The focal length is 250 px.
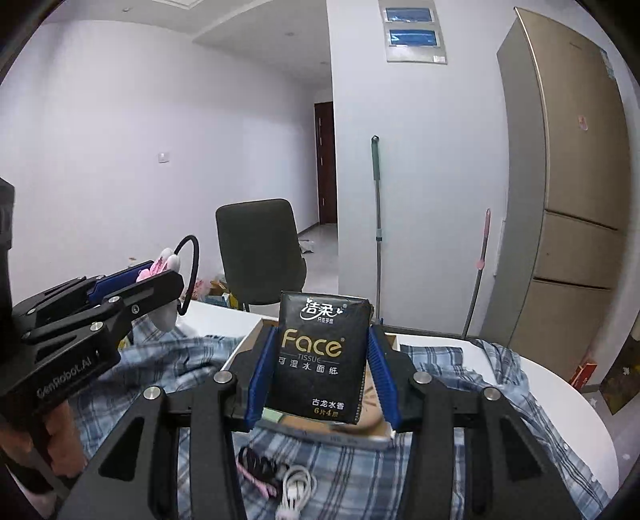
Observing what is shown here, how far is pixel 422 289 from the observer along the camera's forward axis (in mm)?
1339

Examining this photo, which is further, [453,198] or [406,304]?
[406,304]

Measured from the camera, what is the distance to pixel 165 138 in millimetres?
1414

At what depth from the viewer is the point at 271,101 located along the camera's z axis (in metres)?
2.54

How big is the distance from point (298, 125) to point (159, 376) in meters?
3.70

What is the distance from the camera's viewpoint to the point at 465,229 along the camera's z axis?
1.12m

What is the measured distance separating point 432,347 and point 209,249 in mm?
2131

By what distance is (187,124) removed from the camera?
1.57 m

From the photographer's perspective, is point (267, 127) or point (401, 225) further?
point (267, 127)

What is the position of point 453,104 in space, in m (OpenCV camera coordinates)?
(0.674, -0.815, 0.894)

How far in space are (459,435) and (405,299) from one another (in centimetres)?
122.8

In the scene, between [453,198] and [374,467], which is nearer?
[374,467]

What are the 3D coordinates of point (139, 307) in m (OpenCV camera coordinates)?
(-0.095, 0.021, 0.103)

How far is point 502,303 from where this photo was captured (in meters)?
0.96

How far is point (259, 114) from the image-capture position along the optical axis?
2392mm

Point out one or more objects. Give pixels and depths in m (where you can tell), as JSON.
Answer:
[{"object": "white cable", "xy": [296, 486]}, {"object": "white round table", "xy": [560, 384]}, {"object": "black tissue pack", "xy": [322, 356], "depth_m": 0.110}, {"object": "plaid cloth", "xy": [472, 384], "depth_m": 0.267}, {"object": "mop", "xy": [379, 229], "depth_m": 1.294}, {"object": "pink clip", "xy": [256, 482]}]

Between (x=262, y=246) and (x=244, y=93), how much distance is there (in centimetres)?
210.0

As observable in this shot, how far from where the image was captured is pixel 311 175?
384.4 centimetres
